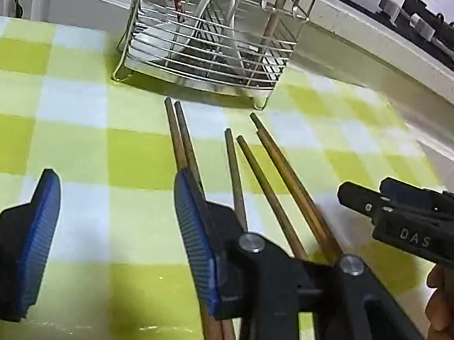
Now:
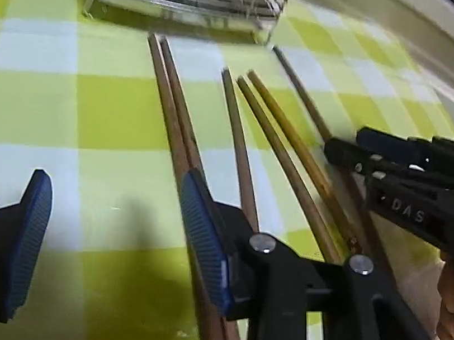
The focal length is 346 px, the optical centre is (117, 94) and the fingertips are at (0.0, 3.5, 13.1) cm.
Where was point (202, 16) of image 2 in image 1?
[211, 83]
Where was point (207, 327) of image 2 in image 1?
[208, 327]
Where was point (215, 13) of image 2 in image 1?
[221, 82]
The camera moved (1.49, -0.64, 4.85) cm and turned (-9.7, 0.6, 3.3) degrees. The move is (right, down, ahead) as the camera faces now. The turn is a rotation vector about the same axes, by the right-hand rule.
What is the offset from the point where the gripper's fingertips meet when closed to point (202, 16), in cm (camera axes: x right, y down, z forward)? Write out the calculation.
Same point in image 1: (211, 83)
Lens distortion: small
Without the rotation = (211, 83) rotated by (9.7, -0.6, -3.3) degrees = (207, 18)
Shift in x = 207 - 202 = 5 px, too small to triangulate
Depth by eye ≈ 25.2 cm
Right of the camera ≈ 6.5 cm
Down from the camera ≈ -5.9 cm
Offset = (right, down, depth) - fingertips = (6.5, -5.9, 25.2) - (0.0, 3.5, 13.1) = (6.5, -9.4, 12.1) cm
Between the fingers? no
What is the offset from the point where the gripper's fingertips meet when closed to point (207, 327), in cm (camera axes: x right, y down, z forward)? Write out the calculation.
Same point in image 1: (208, 327)
Lens distortion: too large to triangulate
Depth by eye ≈ 12.7 cm
Right of the camera ≈ 4.1 cm
Down from the camera ≈ 10.6 cm
Offset = (right, down, depth) - fingertips = (4.1, 10.6, 12.7) - (0.0, 3.5, 13.1) = (4.1, 7.1, -0.4) cm
Between the fingers? no
